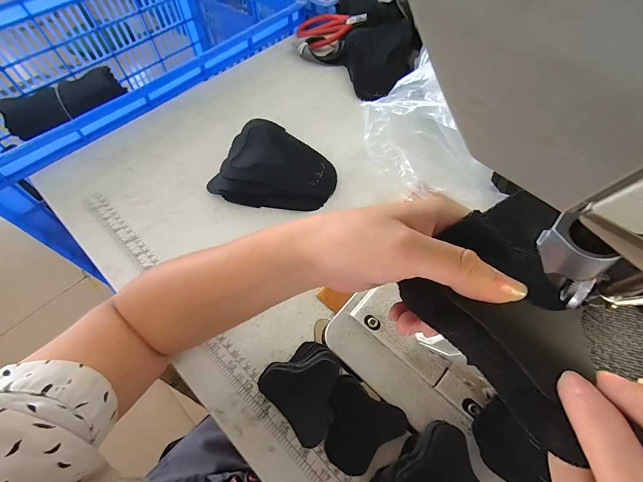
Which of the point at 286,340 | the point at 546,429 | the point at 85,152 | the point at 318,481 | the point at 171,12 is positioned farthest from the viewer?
the point at 171,12

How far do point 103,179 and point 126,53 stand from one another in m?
0.693

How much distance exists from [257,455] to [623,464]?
0.855 feet

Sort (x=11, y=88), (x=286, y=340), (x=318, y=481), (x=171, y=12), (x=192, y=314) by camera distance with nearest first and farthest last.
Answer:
(x=192, y=314) → (x=318, y=481) → (x=286, y=340) → (x=11, y=88) → (x=171, y=12)

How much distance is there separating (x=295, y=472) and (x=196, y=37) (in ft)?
3.887

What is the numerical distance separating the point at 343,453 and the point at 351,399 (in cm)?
4.3

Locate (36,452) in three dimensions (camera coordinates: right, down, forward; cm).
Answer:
(-15.1, 11.2, 16.6)

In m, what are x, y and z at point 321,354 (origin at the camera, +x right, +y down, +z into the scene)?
(0.000, 0.109, 0.299)

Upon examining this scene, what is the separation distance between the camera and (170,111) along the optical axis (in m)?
0.519

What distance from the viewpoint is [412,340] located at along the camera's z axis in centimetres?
30.4

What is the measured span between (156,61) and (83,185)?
0.719 metres

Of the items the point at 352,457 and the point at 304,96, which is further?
the point at 304,96

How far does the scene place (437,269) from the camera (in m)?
0.140

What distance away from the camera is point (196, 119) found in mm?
500

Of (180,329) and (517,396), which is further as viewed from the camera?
(180,329)

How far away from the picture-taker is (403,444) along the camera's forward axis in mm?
278

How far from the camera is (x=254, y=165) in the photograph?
0.408 metres

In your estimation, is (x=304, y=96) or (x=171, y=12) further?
(x=171, y=12)

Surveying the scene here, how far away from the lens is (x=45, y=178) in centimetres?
46.2

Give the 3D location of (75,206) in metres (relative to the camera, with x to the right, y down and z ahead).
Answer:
(-0.326, -0.046, 0.416)

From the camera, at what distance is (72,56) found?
32.45 inches

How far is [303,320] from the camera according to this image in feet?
1.103

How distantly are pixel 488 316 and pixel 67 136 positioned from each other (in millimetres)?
576
